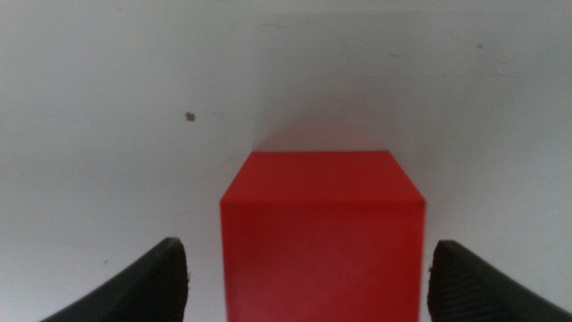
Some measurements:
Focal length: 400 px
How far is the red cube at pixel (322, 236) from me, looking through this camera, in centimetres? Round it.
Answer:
The red cube at pixel (322, 236) sits about 10 cm away.
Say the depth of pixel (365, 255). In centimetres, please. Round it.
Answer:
About 10 cm from the camera.
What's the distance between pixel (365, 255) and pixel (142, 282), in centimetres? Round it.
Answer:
Looks like 5 cm.
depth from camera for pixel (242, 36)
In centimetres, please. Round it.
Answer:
About 14 cm from the camera.
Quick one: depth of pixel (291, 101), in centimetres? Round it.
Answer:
Depth: 14 cm.
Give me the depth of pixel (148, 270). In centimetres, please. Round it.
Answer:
Roughly 9 cm from the viewpoint.
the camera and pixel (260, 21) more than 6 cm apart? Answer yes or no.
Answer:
yes
